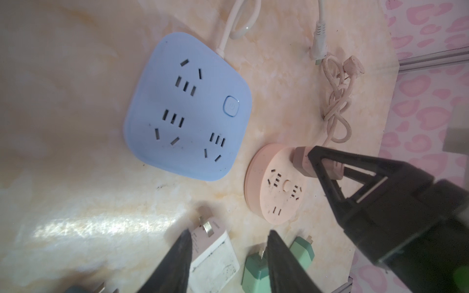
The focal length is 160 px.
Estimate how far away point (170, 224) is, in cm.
16.3
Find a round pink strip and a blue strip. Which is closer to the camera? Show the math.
Round pink strip: at (274, 192), depth ≈ 20.5 cm
Blue strip: at (187, 109), depth ≈ 12.7 cm
Depths: 12.7 < 20.5
Closer: blue strip
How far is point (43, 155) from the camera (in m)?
0.107
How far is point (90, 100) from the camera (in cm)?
11.7
